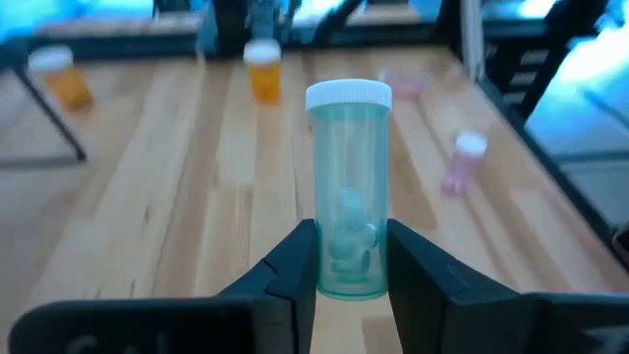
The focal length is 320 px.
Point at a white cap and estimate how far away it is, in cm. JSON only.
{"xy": [349, 95], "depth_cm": 9.5}
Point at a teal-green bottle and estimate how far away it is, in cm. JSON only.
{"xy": [349, 187], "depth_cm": 9.6}
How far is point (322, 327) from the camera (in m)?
0.24
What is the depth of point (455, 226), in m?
0.30
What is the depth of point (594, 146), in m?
1.65
